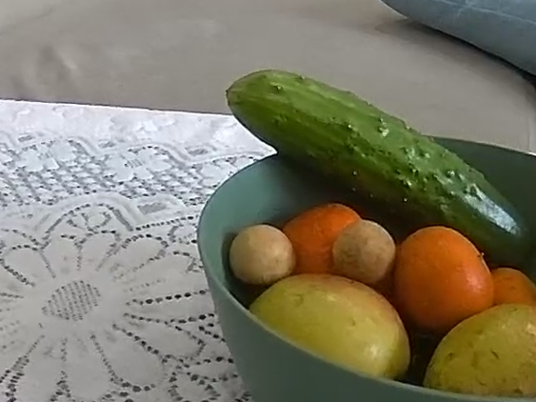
Question: To tow the cucumber closer to the centre of the photo, which side of it should the rope be tied to, right or left? Answer in JSON.
Answer: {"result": "left"}

Question: If you counted objects on each side of the photo's vertical midline, which side's count, left or right, would leave out the cucumber? Answer in JSON.
Answer: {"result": "left"}

